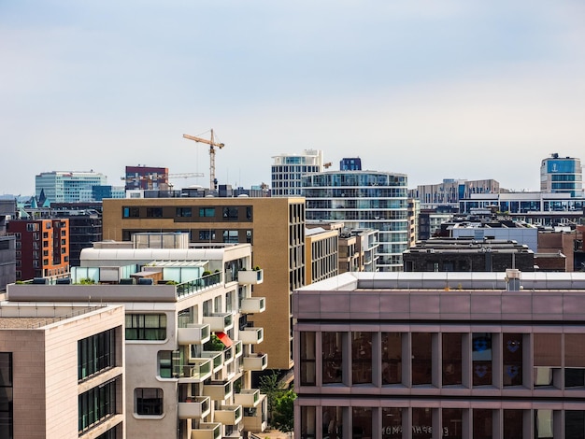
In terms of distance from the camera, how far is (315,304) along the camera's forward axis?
49.3m

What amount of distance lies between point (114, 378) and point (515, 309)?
2423cm

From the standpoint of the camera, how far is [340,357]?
4959cm

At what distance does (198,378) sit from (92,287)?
402 inches

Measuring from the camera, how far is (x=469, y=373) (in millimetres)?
48531

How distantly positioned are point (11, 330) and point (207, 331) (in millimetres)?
29098

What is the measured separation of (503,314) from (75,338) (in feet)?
71.3

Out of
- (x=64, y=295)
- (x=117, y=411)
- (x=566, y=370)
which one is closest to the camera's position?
(x=566, y=370)

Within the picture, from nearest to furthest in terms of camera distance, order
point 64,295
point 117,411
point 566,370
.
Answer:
point 566,370 → point 117,411 → point 64,295

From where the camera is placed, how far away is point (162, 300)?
72438 millimetres

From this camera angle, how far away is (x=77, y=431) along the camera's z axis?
52.4 m

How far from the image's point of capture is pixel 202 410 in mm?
73938

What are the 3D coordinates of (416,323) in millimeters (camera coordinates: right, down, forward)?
(5989, 5040, 48875)

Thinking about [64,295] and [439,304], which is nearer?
[439,304]

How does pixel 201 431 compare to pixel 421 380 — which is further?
pixel 201 431

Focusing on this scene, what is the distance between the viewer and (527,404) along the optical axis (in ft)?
158

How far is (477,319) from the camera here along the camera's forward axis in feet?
159

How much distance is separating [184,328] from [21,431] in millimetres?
25398

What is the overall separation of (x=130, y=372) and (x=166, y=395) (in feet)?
10.3

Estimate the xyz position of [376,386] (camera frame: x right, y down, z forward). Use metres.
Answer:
(4.06, 8.09, 49.00)

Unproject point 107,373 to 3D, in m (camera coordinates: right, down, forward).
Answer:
(-10.57, 8.76, 57.59)

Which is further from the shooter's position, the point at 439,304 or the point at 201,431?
the point at 201,431

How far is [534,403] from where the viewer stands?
4819 cm
